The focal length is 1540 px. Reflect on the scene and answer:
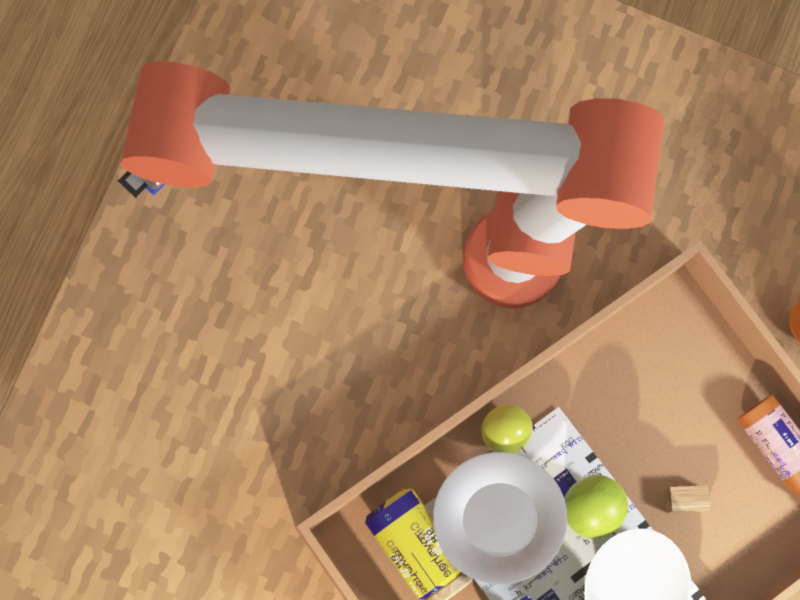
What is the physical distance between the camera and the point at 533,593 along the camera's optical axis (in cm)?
183.9

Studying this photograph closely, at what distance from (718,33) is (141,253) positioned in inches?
48.84

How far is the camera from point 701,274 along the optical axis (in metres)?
1.923

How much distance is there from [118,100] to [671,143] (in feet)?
3.359

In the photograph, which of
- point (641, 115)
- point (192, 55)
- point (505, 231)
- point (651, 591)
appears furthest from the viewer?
point (192, 55)

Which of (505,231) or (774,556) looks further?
(774,556)

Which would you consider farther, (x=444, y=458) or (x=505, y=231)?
(x=444, y=458)

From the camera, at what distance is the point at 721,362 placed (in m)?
1.931

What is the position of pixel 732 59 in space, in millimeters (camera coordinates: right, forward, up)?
(436, 2022, 315)

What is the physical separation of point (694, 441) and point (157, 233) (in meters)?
0.714

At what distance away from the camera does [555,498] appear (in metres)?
1.806

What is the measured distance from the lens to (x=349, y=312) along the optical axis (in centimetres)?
191.3

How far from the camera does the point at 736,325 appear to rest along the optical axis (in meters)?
1.923

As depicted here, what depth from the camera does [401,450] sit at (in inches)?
74.08

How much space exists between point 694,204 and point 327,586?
67.0 cm

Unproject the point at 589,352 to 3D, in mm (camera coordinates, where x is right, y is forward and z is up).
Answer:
(236, 1921, -65)

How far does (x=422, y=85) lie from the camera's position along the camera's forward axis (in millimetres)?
1983
